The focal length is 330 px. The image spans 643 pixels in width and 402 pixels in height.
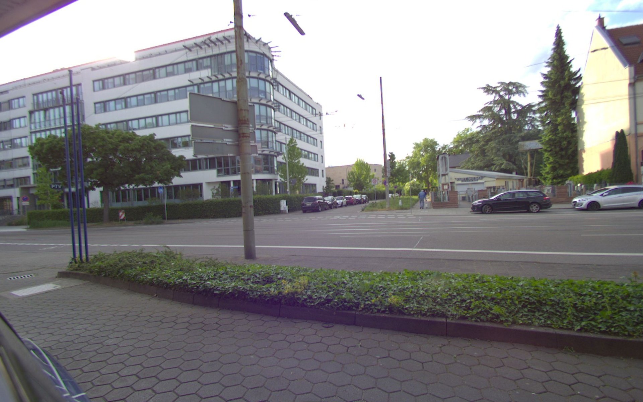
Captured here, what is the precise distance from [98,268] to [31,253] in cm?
1146

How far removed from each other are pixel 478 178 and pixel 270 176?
84.7 feet

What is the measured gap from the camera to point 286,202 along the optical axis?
115 ft

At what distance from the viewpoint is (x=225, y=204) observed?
32.2m

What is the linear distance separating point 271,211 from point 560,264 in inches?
1103

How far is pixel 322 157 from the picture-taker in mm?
73633

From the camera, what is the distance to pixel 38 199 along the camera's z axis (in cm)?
4154

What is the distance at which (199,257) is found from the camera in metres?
10.3

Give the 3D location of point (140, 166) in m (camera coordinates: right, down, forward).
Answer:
(-16.38, -3.02, 31.11)

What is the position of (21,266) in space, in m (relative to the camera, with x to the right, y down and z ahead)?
(-9.31, 2.05, 10.54)

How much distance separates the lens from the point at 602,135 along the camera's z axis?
3150 cm

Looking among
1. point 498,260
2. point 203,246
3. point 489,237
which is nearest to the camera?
point 498,260

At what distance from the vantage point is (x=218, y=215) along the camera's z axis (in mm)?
32576

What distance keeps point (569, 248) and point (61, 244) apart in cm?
2234

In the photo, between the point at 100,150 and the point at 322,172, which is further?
the point at 322,172

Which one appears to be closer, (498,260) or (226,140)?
(498,260)

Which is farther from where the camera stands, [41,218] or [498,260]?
[41,218]

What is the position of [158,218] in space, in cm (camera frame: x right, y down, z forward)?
(-1500, 171, 3174)

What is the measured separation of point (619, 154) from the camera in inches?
1040

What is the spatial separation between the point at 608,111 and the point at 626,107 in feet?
10.6

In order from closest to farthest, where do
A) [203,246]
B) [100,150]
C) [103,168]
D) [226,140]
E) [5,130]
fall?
[226,140] < [203,246] < [103,168] < [100,150] < [5,130]

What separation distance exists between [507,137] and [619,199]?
56.5m

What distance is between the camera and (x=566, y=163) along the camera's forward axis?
38.6 metres
